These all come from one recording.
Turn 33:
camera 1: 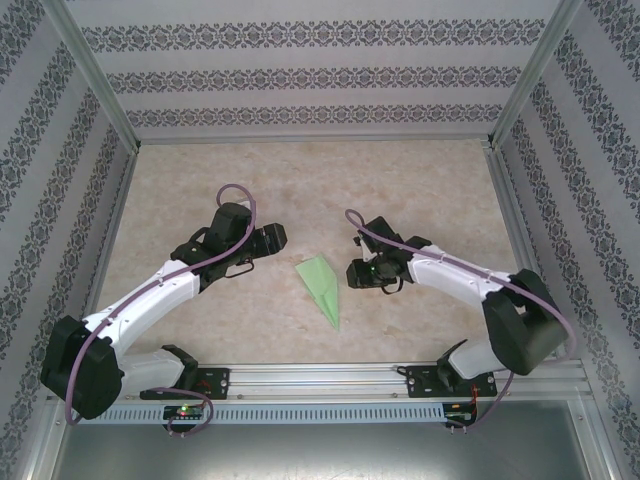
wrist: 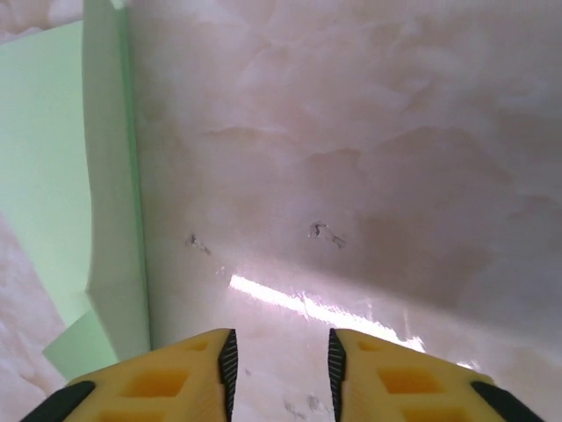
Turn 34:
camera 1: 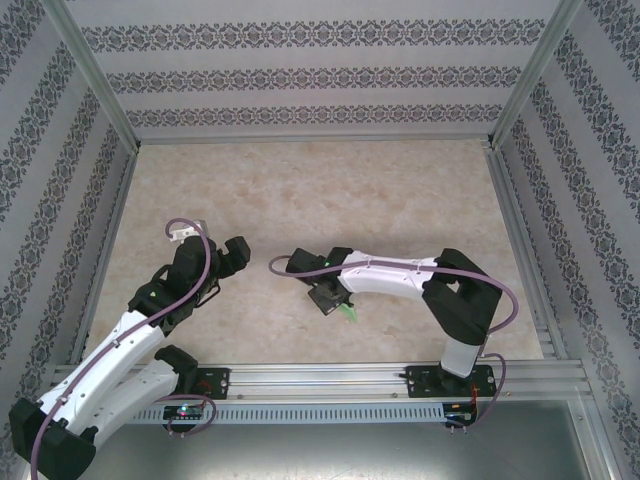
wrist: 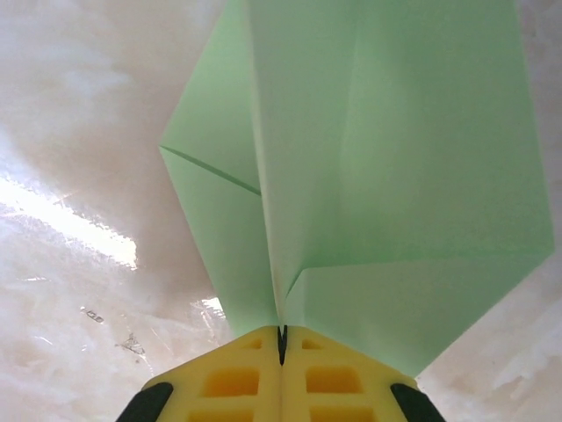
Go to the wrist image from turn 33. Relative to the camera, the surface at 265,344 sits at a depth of 14 cm.
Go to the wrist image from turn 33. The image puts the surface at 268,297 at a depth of 14 cm.
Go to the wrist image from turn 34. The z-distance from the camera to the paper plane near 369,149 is 11 cm.
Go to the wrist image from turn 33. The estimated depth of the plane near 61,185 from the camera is 16 cm.
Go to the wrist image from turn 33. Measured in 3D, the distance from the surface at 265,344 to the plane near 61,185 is 12 cm.
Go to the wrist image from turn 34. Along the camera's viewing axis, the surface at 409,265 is 12 cm out.
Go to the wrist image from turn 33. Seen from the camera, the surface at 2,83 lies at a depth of 16 cm.
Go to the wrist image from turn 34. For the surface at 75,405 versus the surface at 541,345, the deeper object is the surface at 541,345.
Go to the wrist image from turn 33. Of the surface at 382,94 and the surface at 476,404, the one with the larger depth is the surface at 382,94.
